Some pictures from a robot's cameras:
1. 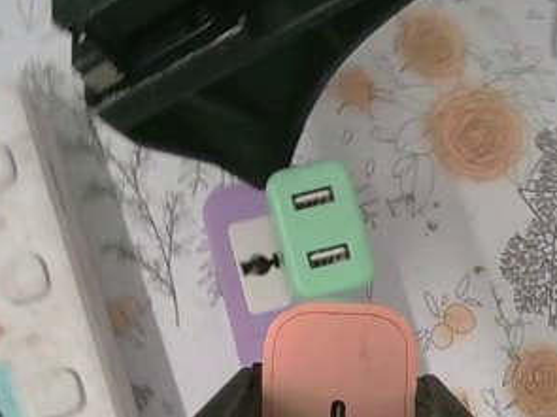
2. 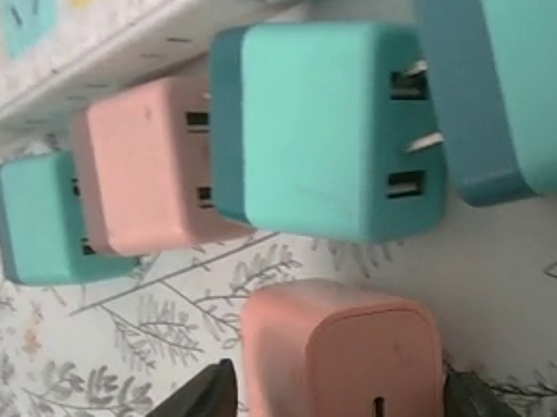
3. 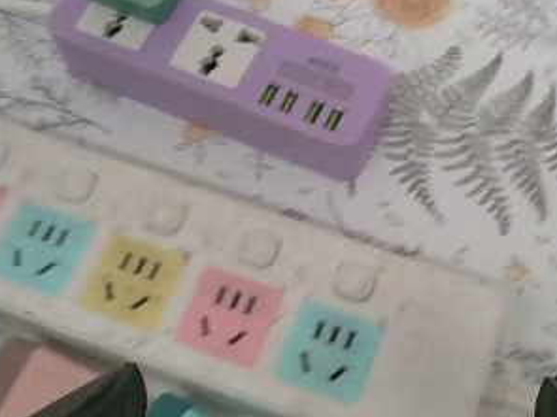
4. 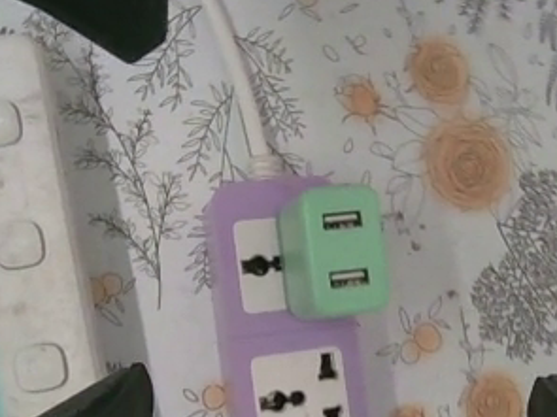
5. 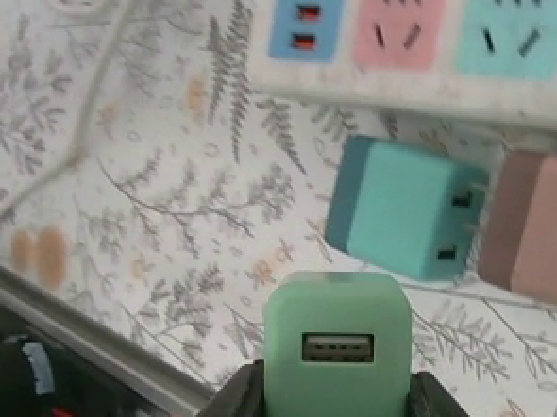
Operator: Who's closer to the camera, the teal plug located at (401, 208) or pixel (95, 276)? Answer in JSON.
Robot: {"answer": "teal plug located at (401, 208)"}
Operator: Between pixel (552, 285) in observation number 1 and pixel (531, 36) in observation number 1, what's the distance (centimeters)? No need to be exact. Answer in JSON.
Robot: {"answer_cm": 11}
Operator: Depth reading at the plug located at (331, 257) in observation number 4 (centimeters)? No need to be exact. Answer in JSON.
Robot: {"answer_cm": 23}
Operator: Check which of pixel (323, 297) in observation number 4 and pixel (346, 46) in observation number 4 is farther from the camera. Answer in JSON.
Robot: {"answer": "pixel (346, 46) in observation number 4"}
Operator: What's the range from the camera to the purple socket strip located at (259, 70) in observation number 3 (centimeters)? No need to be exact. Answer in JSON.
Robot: {"answer_cm": 34}
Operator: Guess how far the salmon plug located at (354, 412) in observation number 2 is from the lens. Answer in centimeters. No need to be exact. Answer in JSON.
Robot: {"answer_cm": 13}
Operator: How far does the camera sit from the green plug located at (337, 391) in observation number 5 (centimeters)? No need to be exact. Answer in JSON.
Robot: {"answer_cm": 12}
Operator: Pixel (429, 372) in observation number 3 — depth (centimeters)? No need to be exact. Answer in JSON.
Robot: {"answer_cm": 28}
